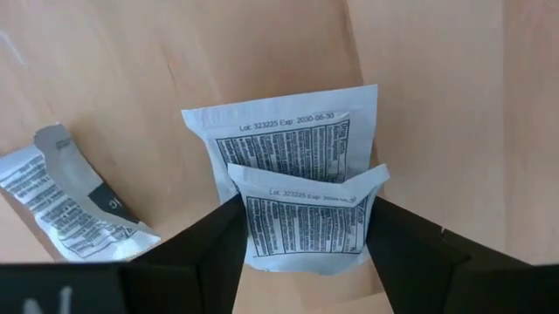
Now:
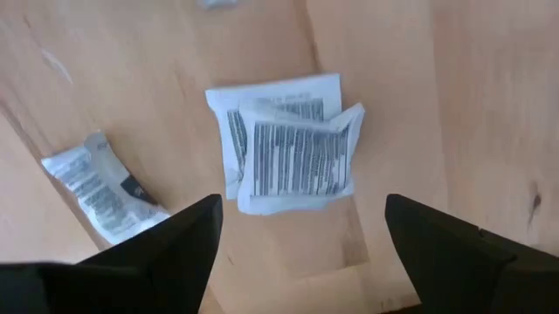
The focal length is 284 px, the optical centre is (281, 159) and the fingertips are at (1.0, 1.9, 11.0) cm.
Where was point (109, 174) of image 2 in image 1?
[73, 181]
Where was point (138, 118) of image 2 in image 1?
[111, 107]
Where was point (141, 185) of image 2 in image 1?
[118, 195]
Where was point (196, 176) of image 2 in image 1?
[188, 185]
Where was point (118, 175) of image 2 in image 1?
[85, 183]
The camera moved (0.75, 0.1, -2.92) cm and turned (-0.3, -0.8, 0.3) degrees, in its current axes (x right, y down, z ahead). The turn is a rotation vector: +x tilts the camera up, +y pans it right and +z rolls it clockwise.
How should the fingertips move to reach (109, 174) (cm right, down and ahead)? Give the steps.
Match in image 1: (73, 181)
Lens distortion: small
Corrected for the turn = (73, 181) rotated by (0.3, 0.8, -0.3) degrees = (79, 180)
Disparity in x = 79 − 109 = -30 px
Pixels from centre = 79 − 281 = -202 px
Depth = (focal length × move right − pixels from centre × move ahead) / disparity = (284 × 0.75 − (-202) × (-2.92)) / (-30) = (213 − 589.84) / (-30) = -376.84 / (-30) = 12.6 cm
Right of the camera = (x − centre x) × depth / focal length = (109 − 281) × 12.6 / 284 = -7.6 cm
Down from the camera = (y − centre y) × depth / focal length = (174 − 159) × 12.6 / 284 = 0.7 cm
Offset = (right, down, depth) − fingertips = (-7.6, 0.7, 12.6) − (1.0, 1.9, 11.0) = (-8.6, -1.2, 1.6) cm
Would closing now pinch that exact spot? no
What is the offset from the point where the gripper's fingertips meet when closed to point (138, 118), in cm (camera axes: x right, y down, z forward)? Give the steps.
Match in image 1: (111, 107)
Lens distortion: small
Corrected for the turn = (111, 107) rotated by (0.3, 0.8, -0.3) degrees = (116, 107)
Disparity in x = 116 − 138 = -22 px
Pixels from centre = 116 − 281 = -165 px
Depth = (focal length × move right − pixels from centre × move ahead) / disparity = (284 × 0.75 − (-165) × (-2.92)) / (-22) = (213 − 481.8) / (-22) = -268.8 / (-22) = 12.2 cm
Right of the camera = (x − centre x) × depth / focal length = (138 − 281) × 12.2 / 284 = -6.1 cm
Down from the camera = (y − centre y) × depth / focal length = (118 − 159) × 12.2 / 284 = -1.8 cm
Offset = (right, down, depth) − fingertips = (-6.1, -1.8, 12.2) − (1.0, 1.9, 11.0) = (-7.1, -3.7, 1.2) cm
Would closing now pinch that exact spot? no
